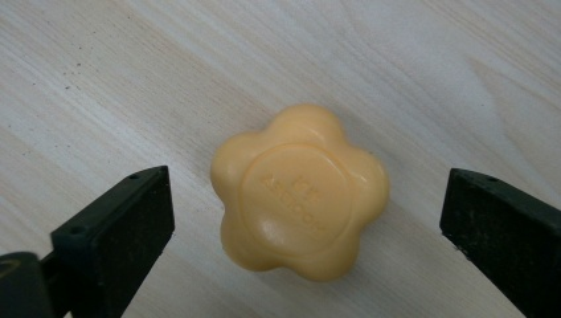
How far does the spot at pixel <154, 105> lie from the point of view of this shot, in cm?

13.3 cm

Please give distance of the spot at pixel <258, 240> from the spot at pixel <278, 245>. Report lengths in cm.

0.7 cm

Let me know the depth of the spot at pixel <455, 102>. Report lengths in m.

0.126 m

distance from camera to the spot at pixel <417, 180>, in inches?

5.1 in

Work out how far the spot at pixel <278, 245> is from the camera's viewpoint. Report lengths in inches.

3.8 in

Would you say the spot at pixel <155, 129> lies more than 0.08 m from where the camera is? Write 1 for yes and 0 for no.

1

